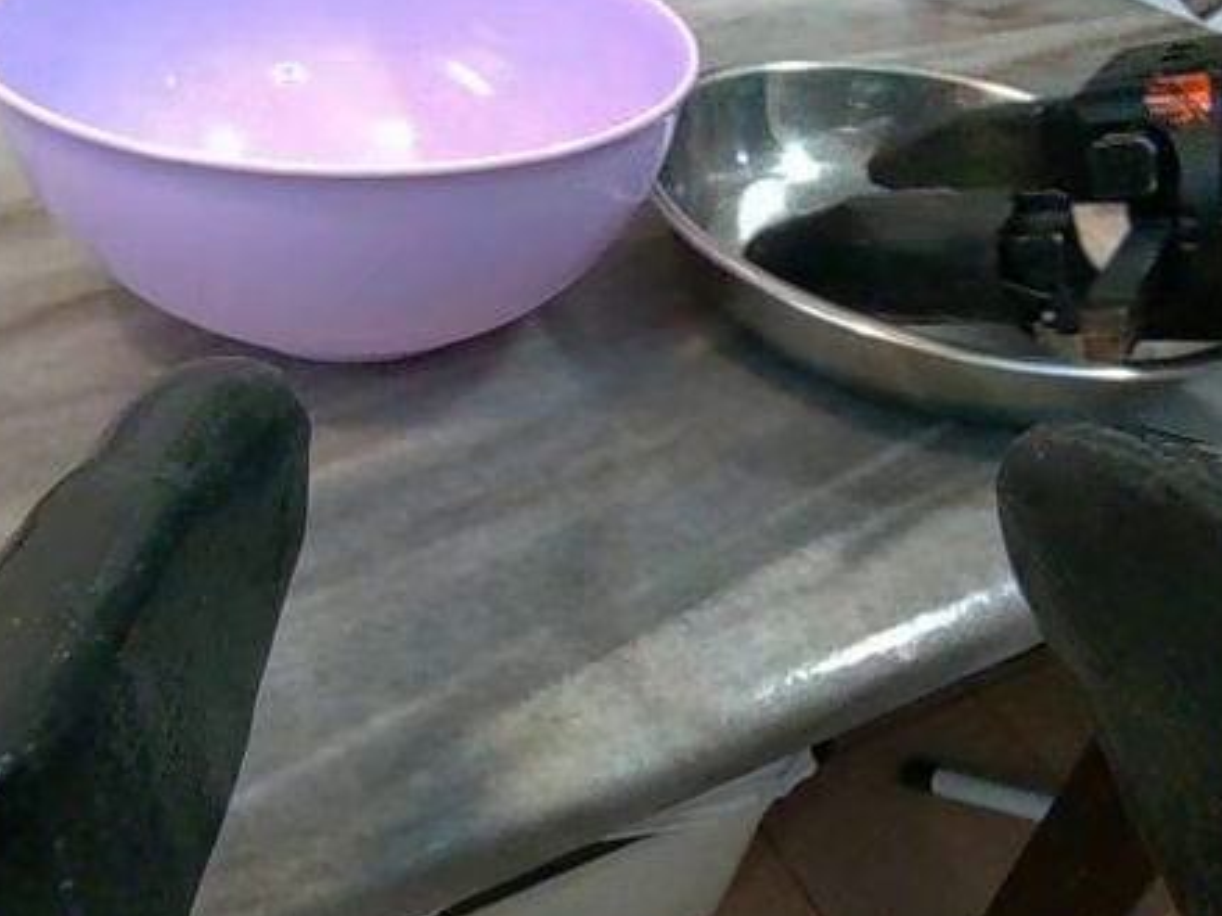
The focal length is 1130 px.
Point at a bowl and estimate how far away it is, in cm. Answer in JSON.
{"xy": [329, 126], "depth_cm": 29.0}
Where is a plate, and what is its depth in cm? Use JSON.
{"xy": [811, 137], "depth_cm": 32.3}
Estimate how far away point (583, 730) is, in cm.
17.6
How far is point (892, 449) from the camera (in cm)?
24.0
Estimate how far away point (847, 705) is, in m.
0.192
